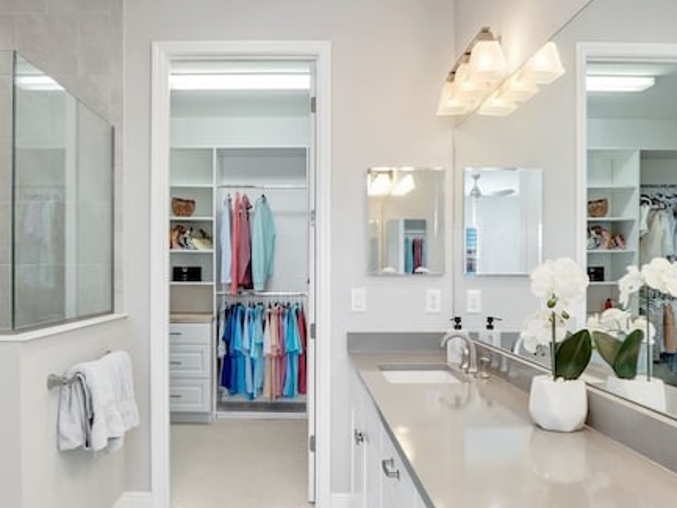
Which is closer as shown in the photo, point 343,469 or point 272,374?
point 343,469

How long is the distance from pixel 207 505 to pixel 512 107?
8.19ft

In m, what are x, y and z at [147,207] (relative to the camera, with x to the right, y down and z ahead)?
(-1.01, -0.25, 2.63)

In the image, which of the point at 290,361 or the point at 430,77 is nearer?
the point at 430,77

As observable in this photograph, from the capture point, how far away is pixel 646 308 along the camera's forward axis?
130cm

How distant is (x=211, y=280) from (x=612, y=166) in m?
3.77

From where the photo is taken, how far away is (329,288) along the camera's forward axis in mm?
2703

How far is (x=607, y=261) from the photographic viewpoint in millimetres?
1446

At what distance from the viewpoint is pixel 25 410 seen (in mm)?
1641

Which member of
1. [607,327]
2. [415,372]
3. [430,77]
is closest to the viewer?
[607,327]

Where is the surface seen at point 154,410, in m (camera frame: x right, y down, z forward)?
(-0.98, 0.83, 2.60)

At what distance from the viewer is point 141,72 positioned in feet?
8.70

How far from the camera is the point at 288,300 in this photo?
4857 millimetres

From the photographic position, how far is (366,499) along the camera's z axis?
77.6 inches

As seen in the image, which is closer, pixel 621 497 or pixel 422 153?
pixel 621 497

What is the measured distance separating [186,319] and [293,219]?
4.64ft

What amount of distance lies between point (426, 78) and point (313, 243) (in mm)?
1044

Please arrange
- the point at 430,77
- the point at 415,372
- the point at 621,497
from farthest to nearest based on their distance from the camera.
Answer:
the point at 430,77 > the point at 415,372 > the point at 621,497

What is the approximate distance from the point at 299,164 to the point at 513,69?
3.07m

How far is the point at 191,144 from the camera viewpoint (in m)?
4.71

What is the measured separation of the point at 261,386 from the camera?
455cm

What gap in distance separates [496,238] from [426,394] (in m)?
0.88

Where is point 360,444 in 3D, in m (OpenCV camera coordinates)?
(0.09, 0.82, 2.19)
